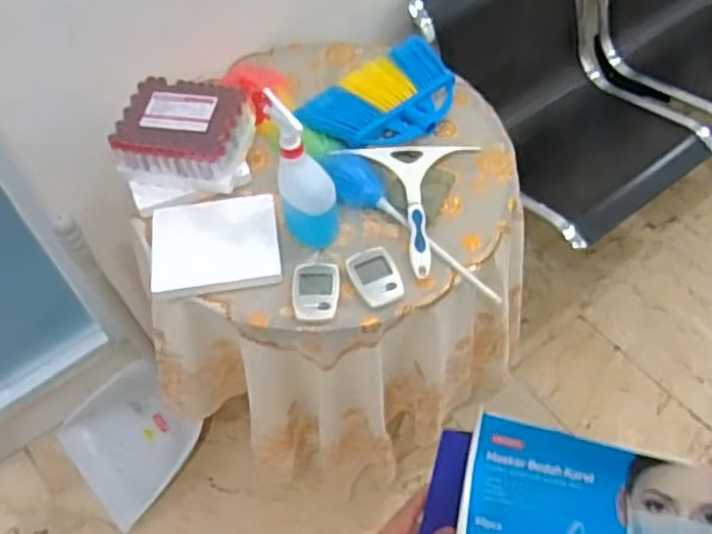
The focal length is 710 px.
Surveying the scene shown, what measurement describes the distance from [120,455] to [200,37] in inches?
35.71

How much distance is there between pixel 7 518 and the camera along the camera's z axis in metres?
1.53

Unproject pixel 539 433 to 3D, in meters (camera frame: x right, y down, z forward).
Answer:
(0.134, 0.121, 0.518)

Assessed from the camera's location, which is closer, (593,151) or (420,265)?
(420,265)

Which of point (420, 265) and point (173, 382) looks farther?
point (173, 382)

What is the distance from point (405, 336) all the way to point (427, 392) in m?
0.12

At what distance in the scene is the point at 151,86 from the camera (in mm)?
1055

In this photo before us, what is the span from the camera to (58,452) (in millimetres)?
1596

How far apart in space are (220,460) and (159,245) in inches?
28.56

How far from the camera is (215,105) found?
101.6cm

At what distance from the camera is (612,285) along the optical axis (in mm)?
1721

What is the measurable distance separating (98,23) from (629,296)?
1.31 metres

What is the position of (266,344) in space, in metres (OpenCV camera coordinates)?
(-0.121, 0.105, 0.965)

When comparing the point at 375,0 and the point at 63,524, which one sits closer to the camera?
the point at 375,0

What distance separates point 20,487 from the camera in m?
1.57

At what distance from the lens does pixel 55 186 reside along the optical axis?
1212mm

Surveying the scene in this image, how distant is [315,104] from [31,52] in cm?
46.2

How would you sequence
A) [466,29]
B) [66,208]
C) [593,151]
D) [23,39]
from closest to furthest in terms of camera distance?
1. [23,39]
2. [66,208]
3. [466,29]
4. [593,151]

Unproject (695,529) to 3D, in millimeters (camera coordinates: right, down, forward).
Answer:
(237, 183, 494)

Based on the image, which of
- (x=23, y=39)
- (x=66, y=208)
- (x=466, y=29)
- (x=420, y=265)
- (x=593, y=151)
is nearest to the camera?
(x=420, y=265)

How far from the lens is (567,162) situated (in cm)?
168.9

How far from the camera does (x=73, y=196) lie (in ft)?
4.05

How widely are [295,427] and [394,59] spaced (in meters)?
0.65
